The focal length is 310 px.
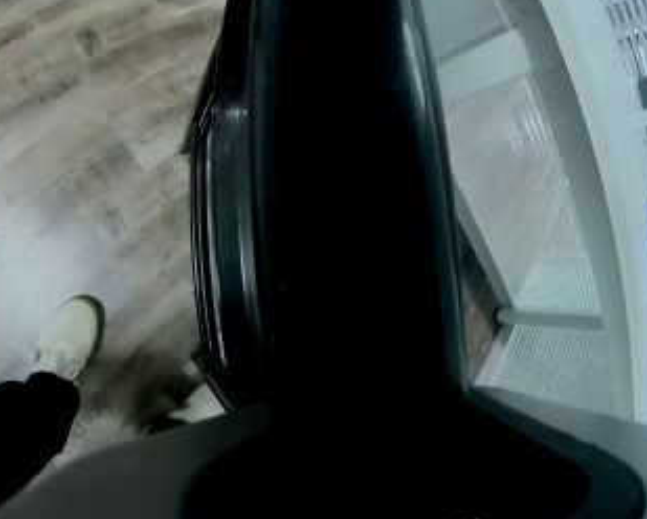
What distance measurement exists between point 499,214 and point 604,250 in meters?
0.900

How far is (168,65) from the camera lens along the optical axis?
0.706 meters

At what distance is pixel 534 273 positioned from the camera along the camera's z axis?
119.0cm

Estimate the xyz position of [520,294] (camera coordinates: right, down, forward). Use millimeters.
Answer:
(946, 186, 1334)

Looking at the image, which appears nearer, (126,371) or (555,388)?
(126,371)

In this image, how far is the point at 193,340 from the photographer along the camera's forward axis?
0.753 metres

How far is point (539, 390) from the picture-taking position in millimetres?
1079

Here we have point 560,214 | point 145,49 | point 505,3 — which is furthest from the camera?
point 560,214

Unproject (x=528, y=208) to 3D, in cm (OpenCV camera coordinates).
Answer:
(76.4, -19.0, 100.5)

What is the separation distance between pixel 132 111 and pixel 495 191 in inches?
46.75

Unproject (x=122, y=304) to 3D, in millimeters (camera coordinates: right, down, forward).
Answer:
(-449, 102, 677)

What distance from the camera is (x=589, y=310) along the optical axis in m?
1.059

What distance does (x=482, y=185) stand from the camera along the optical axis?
109.0 centimetres

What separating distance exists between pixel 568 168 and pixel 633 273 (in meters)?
0.180

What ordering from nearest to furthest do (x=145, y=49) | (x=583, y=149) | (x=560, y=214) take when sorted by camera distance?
(x=583, y=149)
(x=145, y=49)
(x=560, y=214)

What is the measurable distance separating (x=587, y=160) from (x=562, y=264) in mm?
1052

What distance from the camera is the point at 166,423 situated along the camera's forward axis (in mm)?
710

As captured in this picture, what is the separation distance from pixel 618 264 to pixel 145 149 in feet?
3.094

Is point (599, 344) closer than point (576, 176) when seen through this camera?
No

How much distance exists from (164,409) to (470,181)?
1.232 meters

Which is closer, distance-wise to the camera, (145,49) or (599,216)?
(599,216)

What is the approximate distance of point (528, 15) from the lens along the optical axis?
0.708ft

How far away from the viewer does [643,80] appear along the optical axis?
1.417 feet
